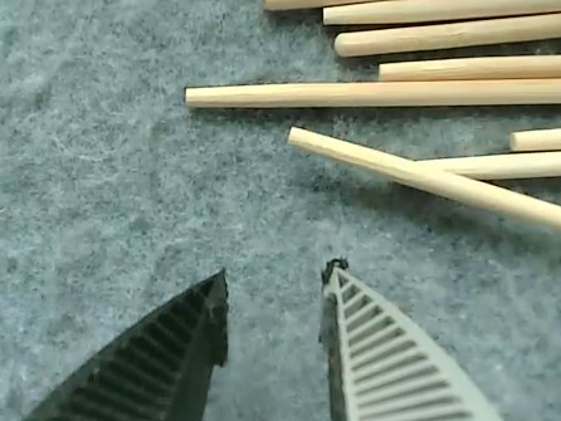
- closer to viewer point (x=162, y=240) vs point (x=186, y=337): point (x=186, y=337)
- Euclidean point (x=162, y=240)–point (x=306, y=259): 3cm
- depth reading for point (x=35, y=62): 14cm
- depth to point (x=11, y=44): 14cm
- closer: point (x=404, y=327) or point (x=93, y=238): point (x=404, y=327)
- point (x=93, y=238) distance from point (x=404, y=327): 7cm
- point (x=306, y=259) camera range: 13cm
